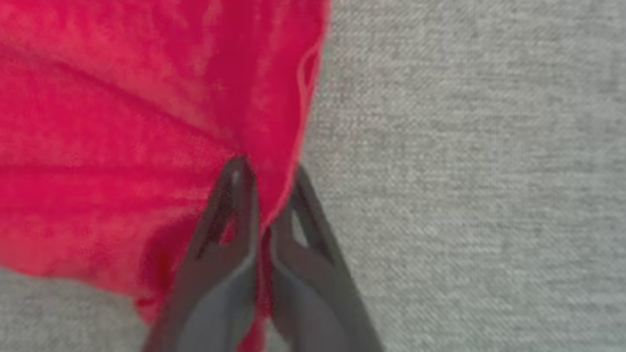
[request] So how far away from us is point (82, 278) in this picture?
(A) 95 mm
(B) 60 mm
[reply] (A)
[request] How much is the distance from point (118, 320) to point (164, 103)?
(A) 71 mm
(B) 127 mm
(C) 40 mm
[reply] (C)
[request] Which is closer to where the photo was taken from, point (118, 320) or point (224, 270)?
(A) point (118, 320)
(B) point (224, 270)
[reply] (B)
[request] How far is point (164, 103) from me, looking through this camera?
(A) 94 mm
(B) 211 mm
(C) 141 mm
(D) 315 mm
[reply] (A)
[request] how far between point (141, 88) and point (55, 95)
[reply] 15 mm
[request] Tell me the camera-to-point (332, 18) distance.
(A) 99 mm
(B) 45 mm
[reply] (A)
